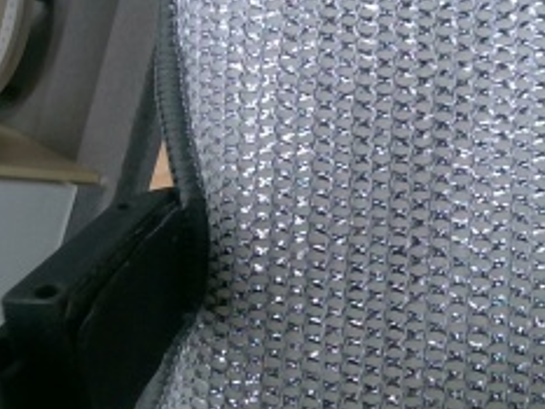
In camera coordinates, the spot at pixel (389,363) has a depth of 0.081 meters.
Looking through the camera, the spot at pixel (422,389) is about 0.080 meters away.
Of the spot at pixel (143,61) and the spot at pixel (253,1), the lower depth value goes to the spot at pixel (253,1).
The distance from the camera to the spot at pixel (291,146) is 0.083 meters.
